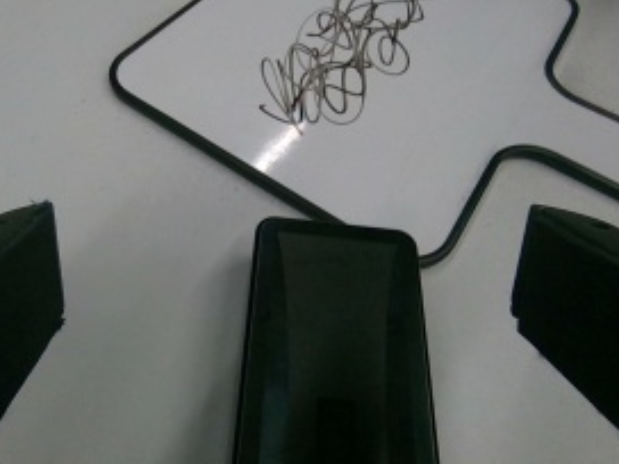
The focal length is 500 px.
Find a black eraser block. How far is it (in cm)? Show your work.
Position in the image: (337, 344)
Edges: (244, 341), (426, 341)
Size in pixels = 426 - 244 = 182 px
Physical size ≈ 5.0 cm
Depth = focal length * physical size / size in pixels = 500 * 5.0 / 182 = 13.7 cm
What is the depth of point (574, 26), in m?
0.26
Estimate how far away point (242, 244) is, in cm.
18.0
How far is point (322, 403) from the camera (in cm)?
12.3
